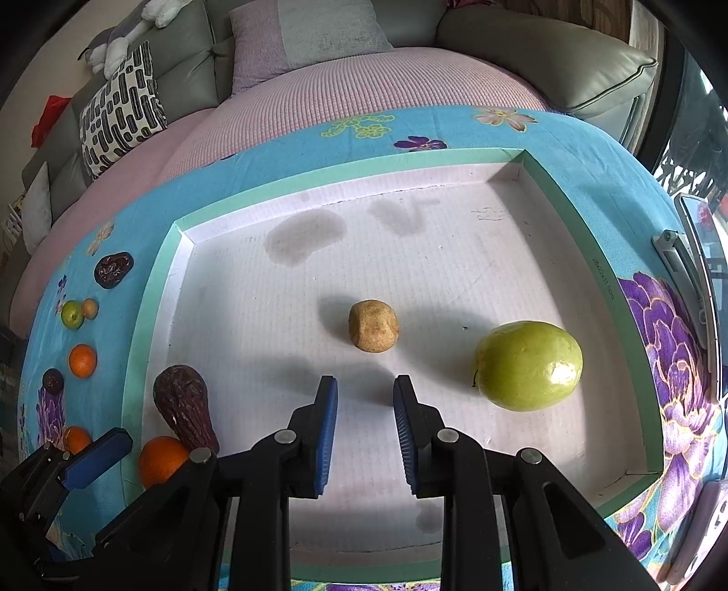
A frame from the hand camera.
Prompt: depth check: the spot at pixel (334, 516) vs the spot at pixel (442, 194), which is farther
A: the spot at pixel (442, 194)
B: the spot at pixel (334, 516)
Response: A

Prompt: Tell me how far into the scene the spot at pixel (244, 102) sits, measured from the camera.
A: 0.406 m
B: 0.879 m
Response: A

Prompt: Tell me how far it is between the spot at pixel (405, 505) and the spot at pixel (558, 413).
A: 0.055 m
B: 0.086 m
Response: B

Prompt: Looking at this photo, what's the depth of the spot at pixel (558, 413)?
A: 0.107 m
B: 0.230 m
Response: A

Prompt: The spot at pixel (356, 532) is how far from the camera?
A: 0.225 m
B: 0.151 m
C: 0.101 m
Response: C

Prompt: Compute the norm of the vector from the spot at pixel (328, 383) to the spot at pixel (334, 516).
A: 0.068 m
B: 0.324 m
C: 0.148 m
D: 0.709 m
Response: A

